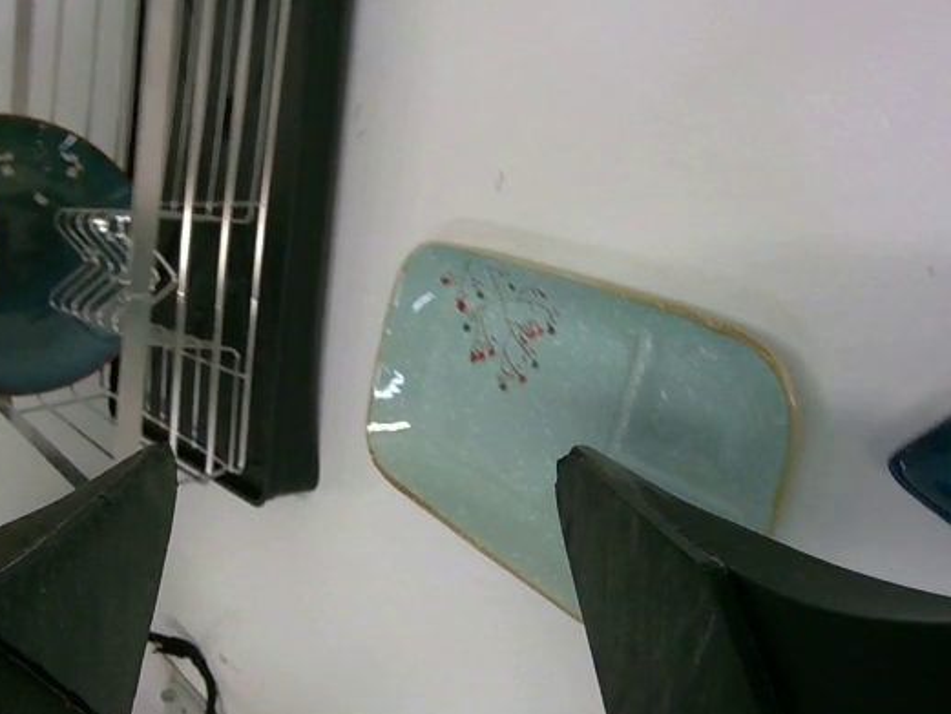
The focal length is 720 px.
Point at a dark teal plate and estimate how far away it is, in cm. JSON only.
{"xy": [20, 347], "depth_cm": 53.9}
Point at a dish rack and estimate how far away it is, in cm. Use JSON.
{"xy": [97, 72], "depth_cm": 64.5}
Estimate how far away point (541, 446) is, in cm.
34.3
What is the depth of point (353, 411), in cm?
46.2
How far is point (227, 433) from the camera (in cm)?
47.0
